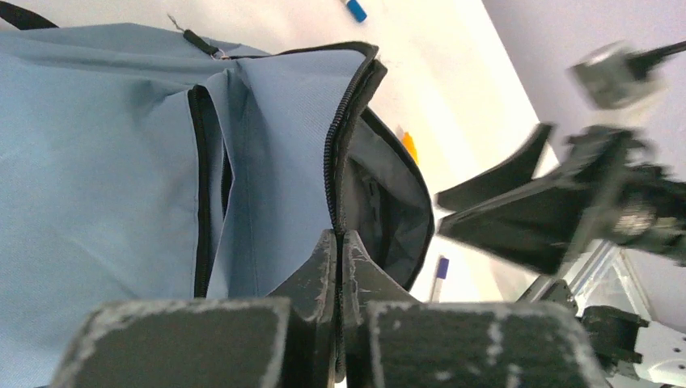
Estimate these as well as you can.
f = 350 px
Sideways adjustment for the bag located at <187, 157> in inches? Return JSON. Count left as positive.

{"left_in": 5.7}

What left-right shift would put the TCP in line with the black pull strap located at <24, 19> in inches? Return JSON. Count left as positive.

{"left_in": 11.4}

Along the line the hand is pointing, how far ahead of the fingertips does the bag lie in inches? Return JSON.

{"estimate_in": 6.0}

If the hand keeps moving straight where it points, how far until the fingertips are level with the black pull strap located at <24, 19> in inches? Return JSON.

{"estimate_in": 9.6}

